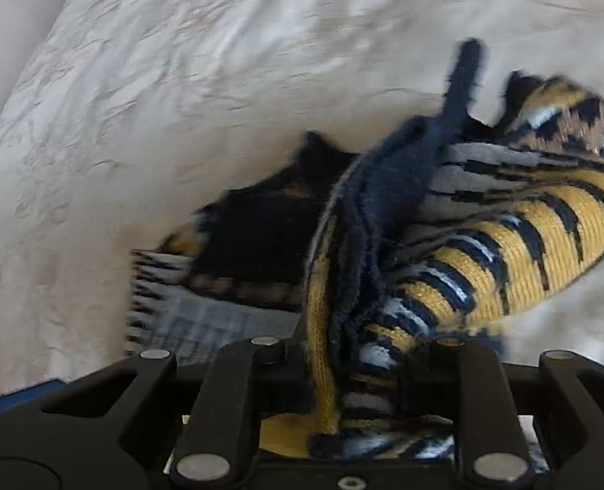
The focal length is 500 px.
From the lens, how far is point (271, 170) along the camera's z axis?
13.78 inches

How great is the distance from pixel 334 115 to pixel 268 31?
14.6 centimetres

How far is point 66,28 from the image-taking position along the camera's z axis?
71.8 cm

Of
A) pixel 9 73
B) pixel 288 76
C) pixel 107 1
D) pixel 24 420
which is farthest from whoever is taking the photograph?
pixel 9 73

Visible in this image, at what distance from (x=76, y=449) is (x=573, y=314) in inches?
8.54

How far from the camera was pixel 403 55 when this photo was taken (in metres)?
0.328

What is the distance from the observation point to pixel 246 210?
1.105 feet

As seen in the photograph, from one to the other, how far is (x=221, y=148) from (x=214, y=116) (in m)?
0.042

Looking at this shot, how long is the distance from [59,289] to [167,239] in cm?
15.3

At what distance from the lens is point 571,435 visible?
0.214 feet

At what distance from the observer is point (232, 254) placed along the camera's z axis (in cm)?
33.0

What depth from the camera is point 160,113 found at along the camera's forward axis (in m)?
0.463

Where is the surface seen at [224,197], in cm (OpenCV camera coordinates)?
(-5.5, -3.3, 35.6)

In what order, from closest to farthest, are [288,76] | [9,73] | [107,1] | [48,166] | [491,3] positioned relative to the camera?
[491,3], [288,76], [48,166], [107,1], [9,73]

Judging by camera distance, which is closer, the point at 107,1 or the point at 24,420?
the point at 24,420

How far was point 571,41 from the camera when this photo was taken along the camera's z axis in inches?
10.16

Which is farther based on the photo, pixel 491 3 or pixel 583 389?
pixel 491 3

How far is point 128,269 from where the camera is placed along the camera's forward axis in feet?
1.299

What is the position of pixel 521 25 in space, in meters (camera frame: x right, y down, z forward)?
(0.140, -0.141, 0.283)

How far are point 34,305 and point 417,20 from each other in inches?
17.27

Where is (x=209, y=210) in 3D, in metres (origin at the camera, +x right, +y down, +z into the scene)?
(-0.066, -0.024, 0.359)

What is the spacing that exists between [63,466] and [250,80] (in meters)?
0.391

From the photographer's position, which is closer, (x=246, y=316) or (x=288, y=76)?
(x=246, y=316)
